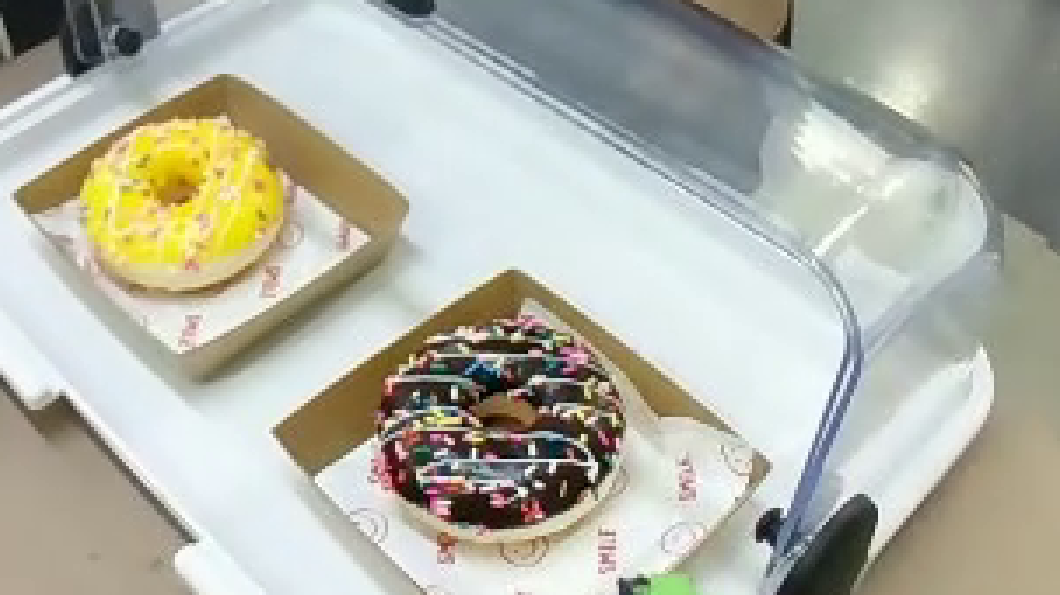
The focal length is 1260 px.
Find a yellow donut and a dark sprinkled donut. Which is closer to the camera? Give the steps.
Yellow donut: at (187, 201), depth: about 55.9 cm
Dark sprinkled donut: at (505, 414), depth: about 46.0 cm
Comparison: 46.0 < 55.9
Closer to the camera: dark sprinkled donut
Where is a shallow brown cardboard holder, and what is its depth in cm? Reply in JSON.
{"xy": [327, 169], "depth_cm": 59.2}
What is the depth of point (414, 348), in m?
0.499
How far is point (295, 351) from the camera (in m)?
0.536
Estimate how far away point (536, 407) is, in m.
0.461
